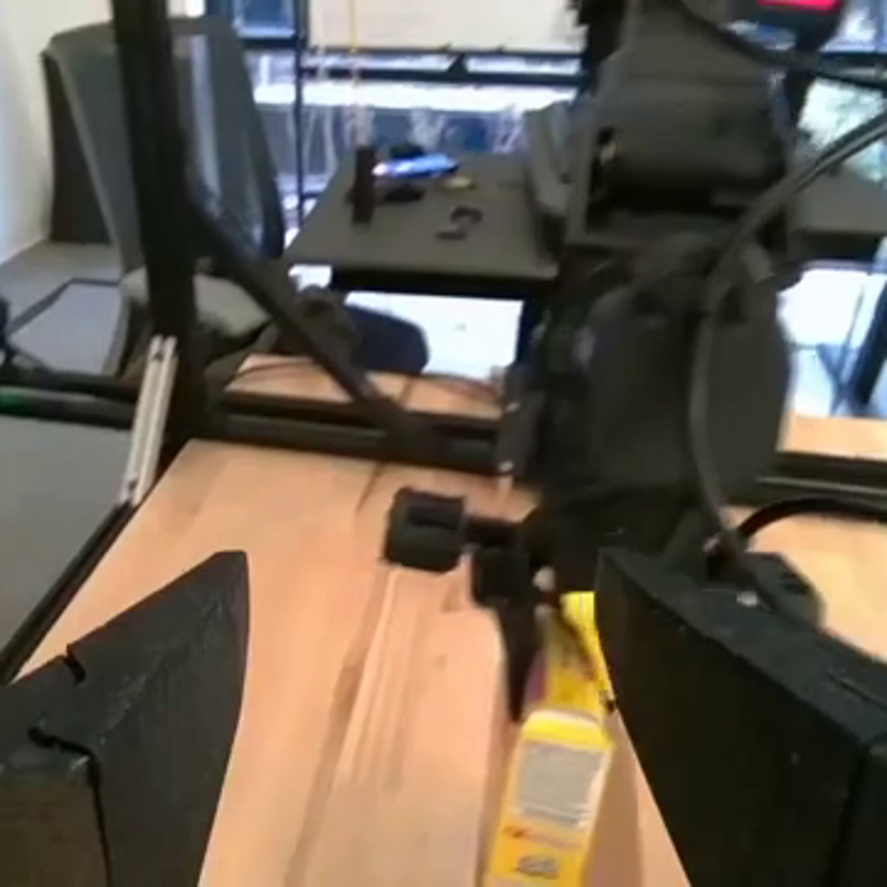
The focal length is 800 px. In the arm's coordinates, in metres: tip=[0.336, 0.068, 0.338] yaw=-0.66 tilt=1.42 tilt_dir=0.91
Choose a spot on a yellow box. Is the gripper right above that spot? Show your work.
Yellow box: at (555, 755)
Spot straight below the gripper: below the picture
Error right in the picture ≈ 0.074 m
Error up in the picture ≈ 0.137 m
Picture right, in the arm's axes = (cos(yaw), sin(yaw)) = (cos(-0.66), sin(-0.66)) = (0.790, -0.613)
Picture up, in the arm's axes = (-sin(yaw), cos(yaw)) = (0.613, 0.790)
Move = error right × picture right + error up × picture up = 0.074 × (0.790, -0.613) + 0.137 × (0.613, 0.790) = (0.142, 0.063) m
Target = tip + move = (0.336, 0.068) + (0.142, 0.063) = (0.478, 0.131) m
Distance to move = √(0.142² + 0.063²) = 0.155 m
Lined up (within 0.02 m)? 0.155 ≥ 0.02, so no
